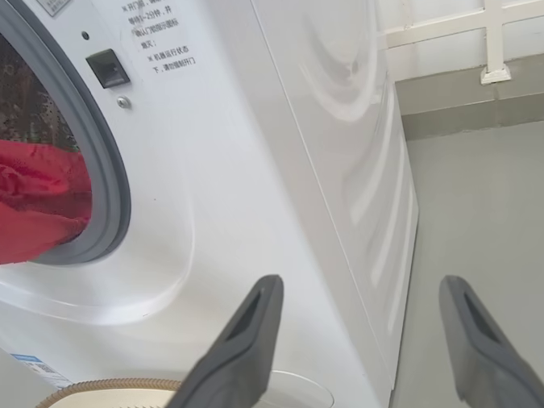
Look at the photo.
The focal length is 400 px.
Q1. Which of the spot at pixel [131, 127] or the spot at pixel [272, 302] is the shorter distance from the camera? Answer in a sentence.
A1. Weighing the spot at pixel [131, 127] against the spot at pixel [272, 302] for camera distance, the nearer is the spot at pixel [272, 302].

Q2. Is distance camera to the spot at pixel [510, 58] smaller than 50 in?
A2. Yes

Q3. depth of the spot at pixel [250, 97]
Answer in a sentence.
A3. The distance between the lens and the spot at pixel [250, 97] is 9.7 in.

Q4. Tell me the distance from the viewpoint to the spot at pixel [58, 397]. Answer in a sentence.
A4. The spot at pixel [58, 397] lies at roughly 21.0 in from the camera.

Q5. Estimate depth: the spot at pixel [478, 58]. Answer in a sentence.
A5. The distance between the lens and the spot at pixel [478, 58] is 35.4 in.

